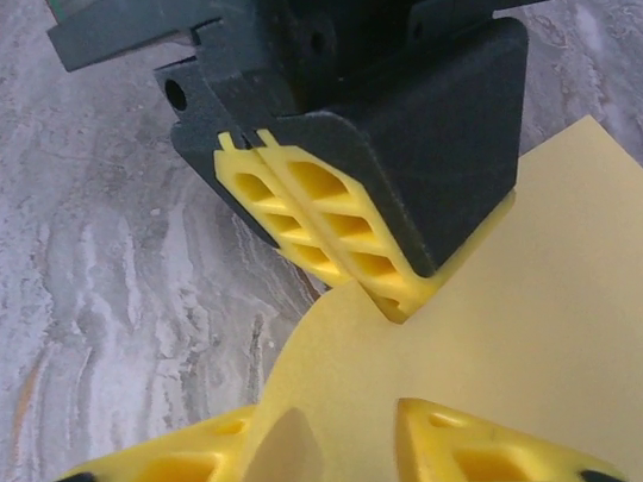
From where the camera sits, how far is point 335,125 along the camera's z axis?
0.208ft

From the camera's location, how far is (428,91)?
71 mm

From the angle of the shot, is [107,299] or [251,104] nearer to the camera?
[251,104]

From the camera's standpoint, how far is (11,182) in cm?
13.8

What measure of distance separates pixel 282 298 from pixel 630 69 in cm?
20.5

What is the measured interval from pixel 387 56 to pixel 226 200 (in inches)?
1.99

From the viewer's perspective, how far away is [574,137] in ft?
0.626

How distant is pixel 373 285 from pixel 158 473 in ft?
0.181

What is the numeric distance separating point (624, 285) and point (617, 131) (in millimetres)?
76

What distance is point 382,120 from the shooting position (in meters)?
0.064

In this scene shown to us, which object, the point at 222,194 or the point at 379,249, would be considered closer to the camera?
the point at 379,249

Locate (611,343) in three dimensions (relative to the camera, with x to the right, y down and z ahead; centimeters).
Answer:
(9.6, 3.4, 15.0)

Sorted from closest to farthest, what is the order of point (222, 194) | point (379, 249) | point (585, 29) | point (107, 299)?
point (379, 249)
point (222, 194)
point (107, 299)
point (585, 29)

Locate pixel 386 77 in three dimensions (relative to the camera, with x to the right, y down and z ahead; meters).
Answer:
(0.010, -0.025, 0.071)

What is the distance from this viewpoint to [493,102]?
8.7cm

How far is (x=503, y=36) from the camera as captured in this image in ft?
0.289

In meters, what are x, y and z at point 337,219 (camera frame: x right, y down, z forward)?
(0.003, -0.004, 0.088)

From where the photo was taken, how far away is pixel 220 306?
133mm

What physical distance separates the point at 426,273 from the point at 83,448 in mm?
92

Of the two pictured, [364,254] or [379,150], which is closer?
[379,150]

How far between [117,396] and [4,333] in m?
0.034

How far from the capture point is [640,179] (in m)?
0.187

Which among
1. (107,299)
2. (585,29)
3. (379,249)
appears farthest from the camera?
(585,29)
